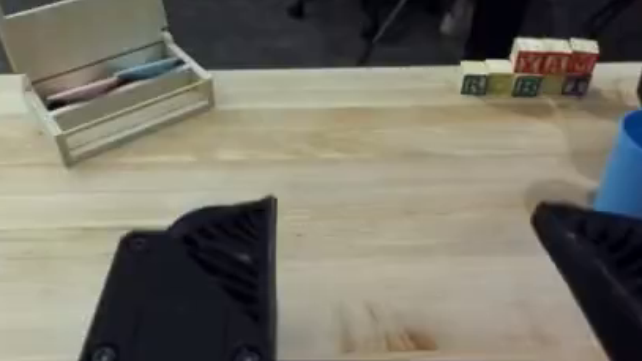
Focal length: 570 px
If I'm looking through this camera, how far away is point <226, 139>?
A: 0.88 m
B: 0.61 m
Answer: B
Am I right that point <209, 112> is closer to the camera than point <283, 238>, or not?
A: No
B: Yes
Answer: A
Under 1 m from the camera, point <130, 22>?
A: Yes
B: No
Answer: A
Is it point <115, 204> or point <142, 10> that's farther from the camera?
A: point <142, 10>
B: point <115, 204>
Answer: A
